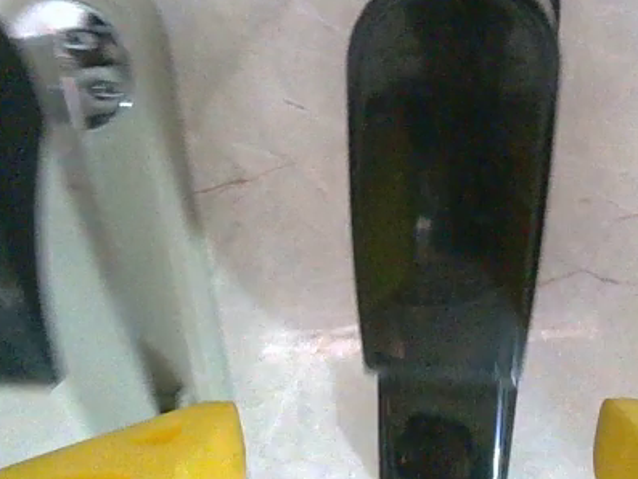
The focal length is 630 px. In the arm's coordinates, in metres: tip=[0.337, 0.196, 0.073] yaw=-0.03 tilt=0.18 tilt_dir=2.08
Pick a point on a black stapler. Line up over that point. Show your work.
Black stapler: at (453, 179)
Going straight down, the gripper lands at: (421, 389)
Gap right in the picture ≈ 0.005 m
Gap up in the picture ≈ 0.038 m
Picture right, in the arm's axes = (cos(yaw), sin(yaw)) = (cos(-0.03), sin(-0.03)) = (1.000, -0.030)
Picture up, in the arm's axes = (-sin(yaw), cos(yaw)) = (0.030, 1.000)
Move = gap right · picture right + gap up · picture up = 0.005 · (1.000, -0.030) + 0.038 · (0.030, 1.000) = (0.006, 0.038) m
New position = tip + move = (0.337, 0.196) + (0.006, 0.038) = (0.343, 0.234) m
Distance to move = √(0.006² + 0.038²) = 0.038 m
Lined up already (within 0.02 m)? 0.038 ≥ 0.02, so no
